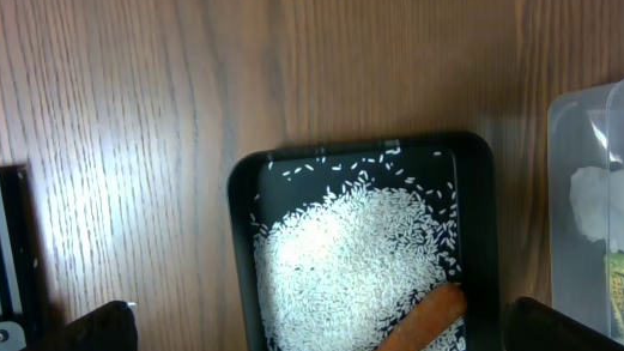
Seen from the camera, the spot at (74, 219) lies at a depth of 0.289 m.
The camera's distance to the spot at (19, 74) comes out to 0.277 m.
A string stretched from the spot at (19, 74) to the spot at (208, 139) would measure 0.138 m.
